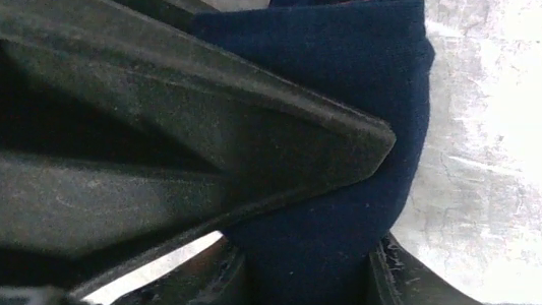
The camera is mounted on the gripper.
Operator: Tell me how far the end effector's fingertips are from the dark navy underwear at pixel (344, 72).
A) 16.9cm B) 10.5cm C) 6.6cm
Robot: C
